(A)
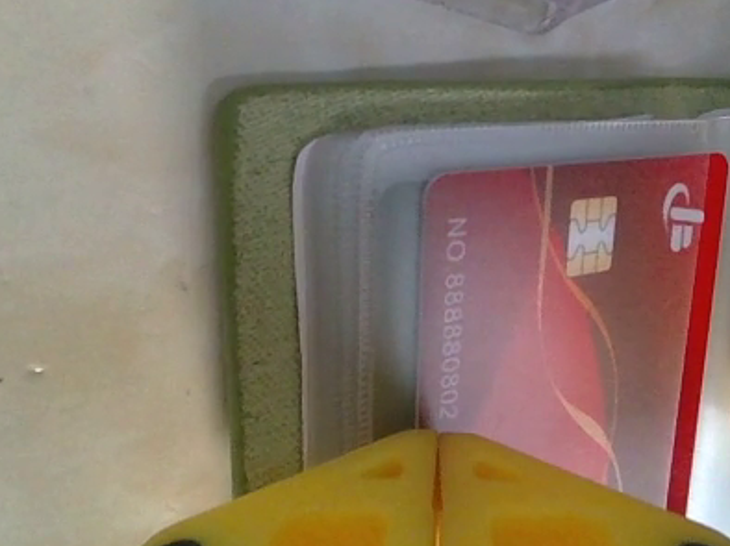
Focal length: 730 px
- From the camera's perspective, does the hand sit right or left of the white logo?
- left
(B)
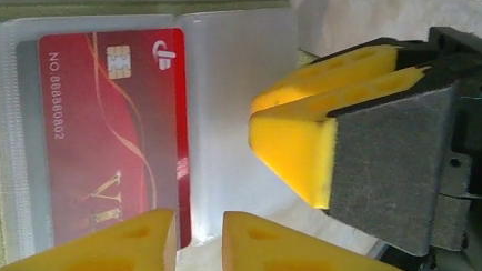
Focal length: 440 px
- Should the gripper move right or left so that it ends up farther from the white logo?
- right
